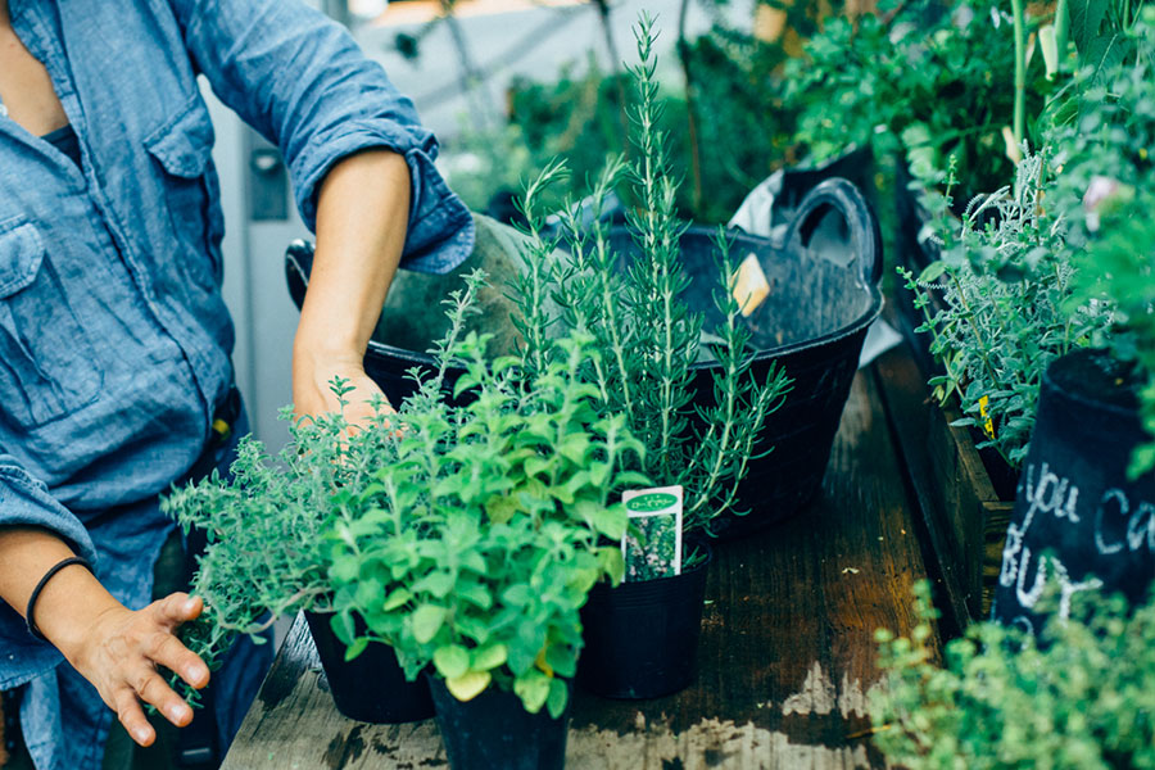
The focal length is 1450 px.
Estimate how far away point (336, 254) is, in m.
1.352
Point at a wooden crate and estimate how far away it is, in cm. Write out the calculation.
Position in the image: (947, 489)
Opposite edges: (898, 350), (988, 615)
Size in pixels = sqrt((988 - 898)^2 + (615 - 350)^2) = 280 px
Physical size: about 23.6 cm
Depth = focal length * physical size / size in pixels = 1450 * 23.6 / 280 = 122.2 cm
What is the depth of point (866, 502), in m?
1.385
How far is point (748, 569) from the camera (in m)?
1.272
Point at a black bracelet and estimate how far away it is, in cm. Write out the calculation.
Position in the image: (41, 588)
Opposite edges: (28, 632), (73, 556)
Size in pixels = sqrt((73 - 28)^2 + (632 - 556)^2) = 88 px
Physical size: about 7.0 cm
Depth = focal length * physical size / size in pixels = 1450 * 7.0 / 88 = 115.3 cm
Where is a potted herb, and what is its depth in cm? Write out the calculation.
Position in the image: (650, 395)
Opposite edges: (639, 26), (675, 688)
Size in pixels = sqrt((675 - 639)^2 + (688 - 26)^2) = 663 px
Physical size: about 49.1 cm
Depth = focal length * physical size / size in pixels = 1450 * 49.1 / 663 = 107.4 cm
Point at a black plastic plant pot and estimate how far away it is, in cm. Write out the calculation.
Position in the image: (643, 635)
Opposite edges: (588, 689), (709, 565)
Size in pixels = sqrt((709 - 588)^2 + (689 - 565)^2) = 173 px
Physical size: about 12.7 cm
Depth = focal length * physical size / size in pixels = 1450 * 12.7 / 173 = 106.4 cm
